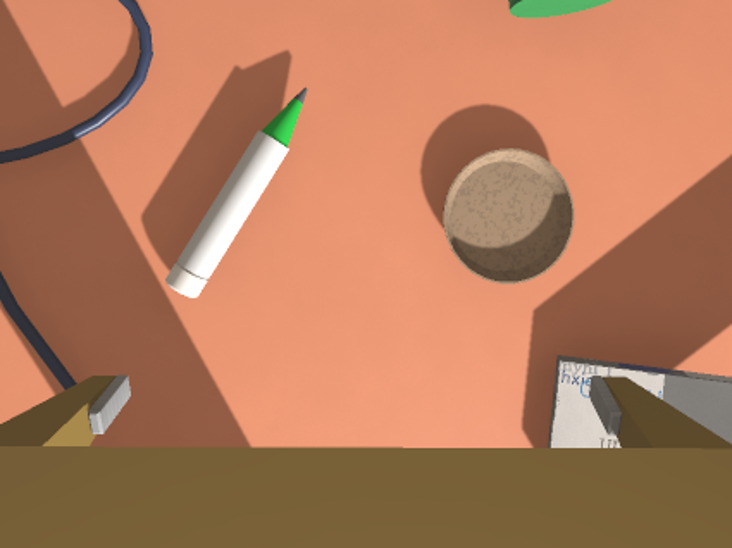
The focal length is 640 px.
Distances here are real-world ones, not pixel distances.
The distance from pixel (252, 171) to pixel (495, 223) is 12 centimeters.
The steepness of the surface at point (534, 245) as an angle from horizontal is 1 degree.
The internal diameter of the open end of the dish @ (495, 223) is 6 centimeters.
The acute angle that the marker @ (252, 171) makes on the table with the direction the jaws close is 58 degrees.
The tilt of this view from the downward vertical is 9 degrees.
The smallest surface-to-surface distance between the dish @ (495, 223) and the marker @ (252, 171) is 8 centimeters.
